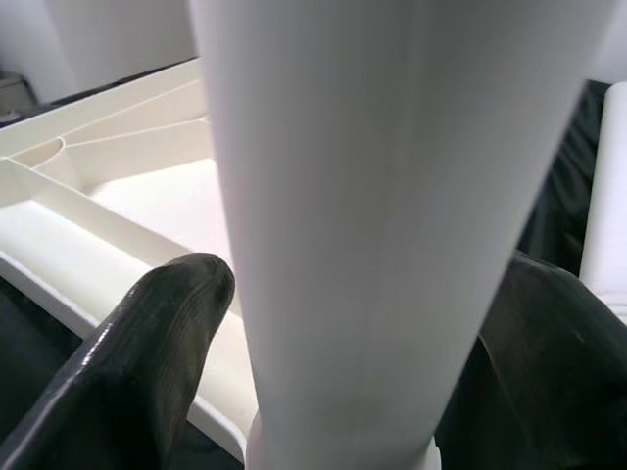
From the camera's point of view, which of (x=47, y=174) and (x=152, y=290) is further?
(x=47, y=174)

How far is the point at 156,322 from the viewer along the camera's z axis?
0.204 feet

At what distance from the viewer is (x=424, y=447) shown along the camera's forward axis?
8.4 cm

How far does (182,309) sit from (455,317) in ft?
0.15

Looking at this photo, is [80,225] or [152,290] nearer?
[152,290]

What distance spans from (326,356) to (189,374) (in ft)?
0.07

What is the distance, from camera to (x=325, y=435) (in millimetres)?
74

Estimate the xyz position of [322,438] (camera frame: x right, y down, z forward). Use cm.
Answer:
(0.2, 3.9, 7.4)

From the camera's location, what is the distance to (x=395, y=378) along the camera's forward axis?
6.5 cm

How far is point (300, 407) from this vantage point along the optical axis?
72 millimetres

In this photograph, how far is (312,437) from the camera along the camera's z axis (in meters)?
0.07

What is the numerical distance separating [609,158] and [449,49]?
0.29 m

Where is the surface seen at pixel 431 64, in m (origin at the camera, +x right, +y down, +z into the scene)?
(0.013, -0.019, 0.044)

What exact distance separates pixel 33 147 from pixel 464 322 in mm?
289

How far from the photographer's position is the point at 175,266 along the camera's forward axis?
7.6 centimetres

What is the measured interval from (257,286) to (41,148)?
26.3 cm

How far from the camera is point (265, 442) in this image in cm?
8.9

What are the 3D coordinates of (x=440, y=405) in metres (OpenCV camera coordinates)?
(0.026, 0.036, 0.081)

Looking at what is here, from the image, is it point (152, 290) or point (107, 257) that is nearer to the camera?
point (152, 290)

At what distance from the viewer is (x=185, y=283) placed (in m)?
0.07
